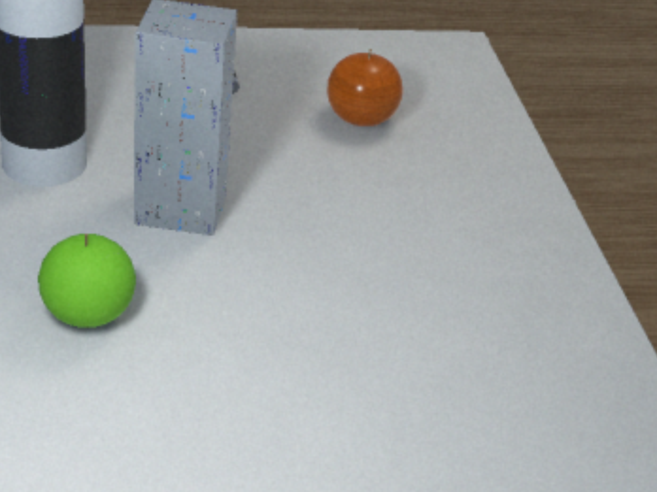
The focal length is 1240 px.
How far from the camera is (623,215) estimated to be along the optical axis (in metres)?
2.599

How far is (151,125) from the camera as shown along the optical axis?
40.13 inches

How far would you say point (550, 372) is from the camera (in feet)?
3.226

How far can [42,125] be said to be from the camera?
107.6 centimetres

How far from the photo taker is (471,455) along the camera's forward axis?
2.963ft

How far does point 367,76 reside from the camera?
3.951 ft

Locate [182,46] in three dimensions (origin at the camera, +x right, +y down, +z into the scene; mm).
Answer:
(-115, -157, 972)

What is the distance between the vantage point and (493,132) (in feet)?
4.157

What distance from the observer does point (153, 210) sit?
3.515 feet

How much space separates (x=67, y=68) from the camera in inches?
41.53
